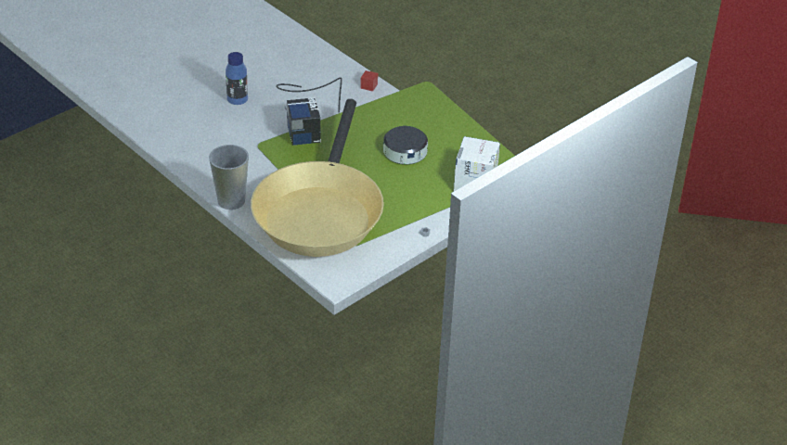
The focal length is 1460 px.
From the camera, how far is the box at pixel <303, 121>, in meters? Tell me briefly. 2.80 meters or so.
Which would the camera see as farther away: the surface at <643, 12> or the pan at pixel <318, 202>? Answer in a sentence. The surface at <643, 12> lies farther out.
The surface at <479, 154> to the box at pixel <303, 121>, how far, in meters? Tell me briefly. About 0.35 meters, straight-line.
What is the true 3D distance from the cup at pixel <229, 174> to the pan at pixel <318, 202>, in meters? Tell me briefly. Straight line: 0.18 meters.
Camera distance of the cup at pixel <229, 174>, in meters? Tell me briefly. Estimated at 2.62 meters.
